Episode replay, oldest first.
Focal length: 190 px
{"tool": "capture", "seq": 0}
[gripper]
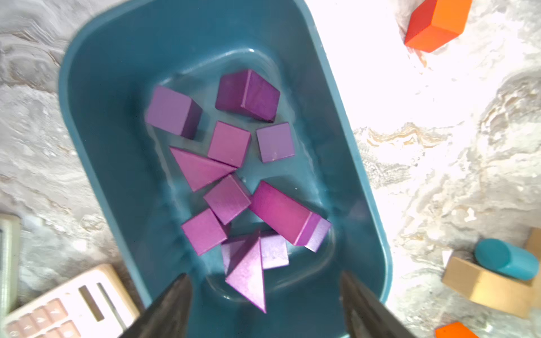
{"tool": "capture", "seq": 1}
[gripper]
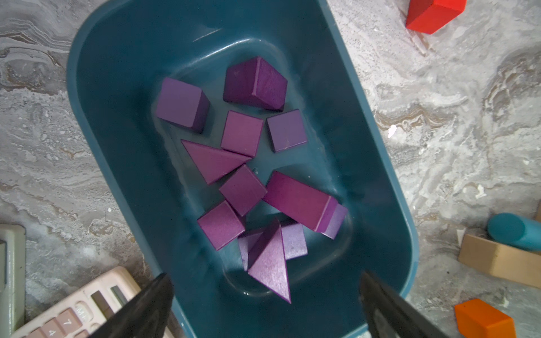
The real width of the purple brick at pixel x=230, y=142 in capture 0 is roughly 1.1 in.
